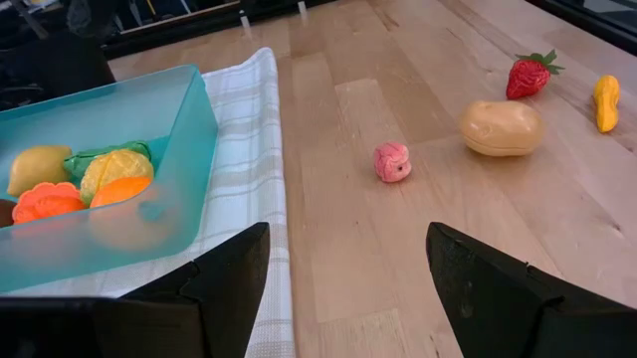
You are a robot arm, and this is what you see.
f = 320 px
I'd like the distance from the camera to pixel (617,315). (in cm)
4.5 cm
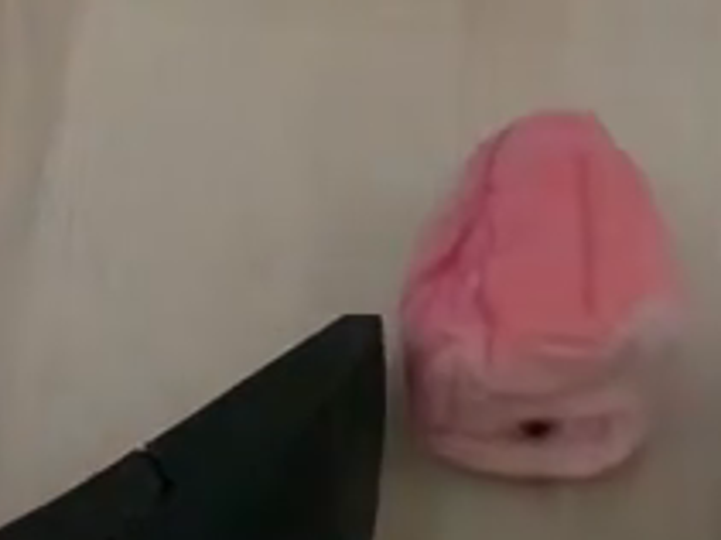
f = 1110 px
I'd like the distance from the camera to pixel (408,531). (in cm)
11.1 cm
